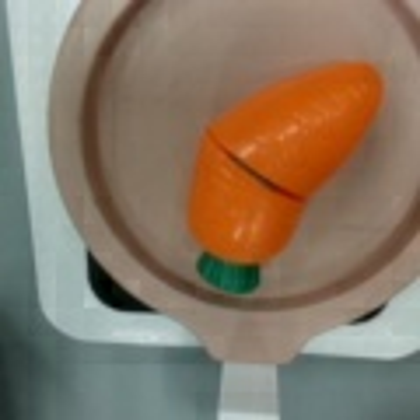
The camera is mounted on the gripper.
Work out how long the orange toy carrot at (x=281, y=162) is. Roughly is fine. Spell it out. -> Six centimetres
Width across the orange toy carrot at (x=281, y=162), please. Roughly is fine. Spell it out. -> Three centimetres
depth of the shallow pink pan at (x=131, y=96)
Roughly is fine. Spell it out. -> Seventeen centimetres
